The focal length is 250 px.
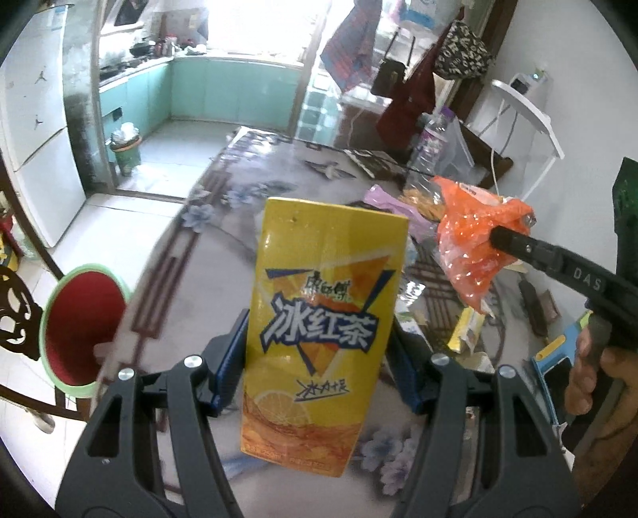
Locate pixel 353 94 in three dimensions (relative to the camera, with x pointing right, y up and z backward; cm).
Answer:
(16.1, 70.9, -95.2)

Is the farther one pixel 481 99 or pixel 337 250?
pixel 481 99

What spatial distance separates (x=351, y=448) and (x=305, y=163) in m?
0.572

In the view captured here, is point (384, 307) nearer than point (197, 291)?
Yes

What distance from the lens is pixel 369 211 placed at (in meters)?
0.087

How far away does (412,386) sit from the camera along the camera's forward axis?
0.225 ft

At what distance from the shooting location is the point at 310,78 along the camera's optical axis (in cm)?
89.8

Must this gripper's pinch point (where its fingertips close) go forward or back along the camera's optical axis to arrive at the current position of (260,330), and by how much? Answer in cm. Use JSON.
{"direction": "back", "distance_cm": 4.0}

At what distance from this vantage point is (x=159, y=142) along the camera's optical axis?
1807 millimetres

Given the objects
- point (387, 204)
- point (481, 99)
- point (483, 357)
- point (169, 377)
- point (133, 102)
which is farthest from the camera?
point (133, 102)

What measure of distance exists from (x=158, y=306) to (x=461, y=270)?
0.332 m

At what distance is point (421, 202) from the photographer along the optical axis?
53.8 cm

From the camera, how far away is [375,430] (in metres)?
0.226

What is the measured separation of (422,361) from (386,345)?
0.016 m

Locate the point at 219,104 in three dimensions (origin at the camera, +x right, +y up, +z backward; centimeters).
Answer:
(-104.3, 154.5, -213.5)

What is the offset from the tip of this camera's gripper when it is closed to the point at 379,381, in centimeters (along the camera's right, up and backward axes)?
(7.9, -13.2, -14.1)

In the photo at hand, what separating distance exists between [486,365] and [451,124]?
50.0cm

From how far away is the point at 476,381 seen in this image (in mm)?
64

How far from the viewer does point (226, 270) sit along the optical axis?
0.323m

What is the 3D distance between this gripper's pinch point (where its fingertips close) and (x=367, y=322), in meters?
0.049

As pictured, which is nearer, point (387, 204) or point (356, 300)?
point (356, 300)

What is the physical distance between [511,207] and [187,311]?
1.186 feet

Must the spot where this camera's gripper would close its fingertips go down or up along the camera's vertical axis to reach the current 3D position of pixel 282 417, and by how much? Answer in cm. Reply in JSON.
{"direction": "down", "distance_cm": 3.9}

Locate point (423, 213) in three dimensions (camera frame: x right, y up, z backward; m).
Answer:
(0.251, 0.087, -0.542)

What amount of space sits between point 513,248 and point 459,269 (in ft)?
0.160

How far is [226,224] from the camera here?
37.8 centimetres

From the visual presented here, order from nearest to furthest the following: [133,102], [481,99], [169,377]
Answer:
[169,377], [481,99], [133,102]
